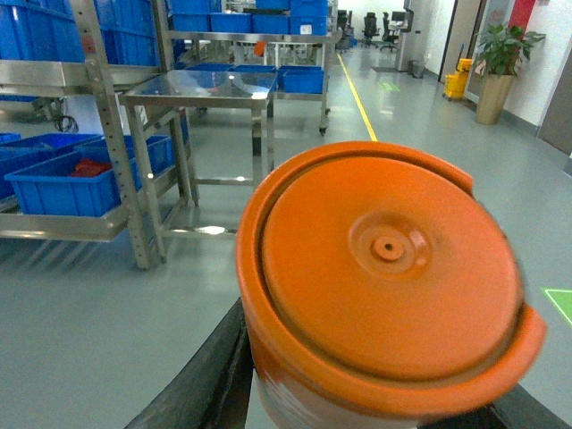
(1) Determine the distance from pixel x=80, y=180 to the orange cap at x=384, y=286. In cm, please. Digits only.
Solution: 148.5
(2) From pixel x=216, y=337, how far is pixel x=463, y=261 in cm? Digits only.
Solution: 5.2
(3) Which of pixel x=216, y=337 and pixel x=104, y=105 is the camera farther from?
Solution: pixel x=104, y=105
(4) Of pixel x=80, y=180 and the orange cap at x=384, y=286, which sits deeper in the scene?
Solution: pixel x=80, y=180
(5) Depth to pixel x=325, y=411, please. In cm, please. Digits only.
Solution: 6.7
(6) Which sits closer to the camera, pixel x=412, y=171 or pixel x=114, y=136, in this frame?
Solution: pixel x=412, y=171
(7) Give me the range from the camera to pixel x=463, y=261. In cm, please. Digits only.
Solution: 6.4
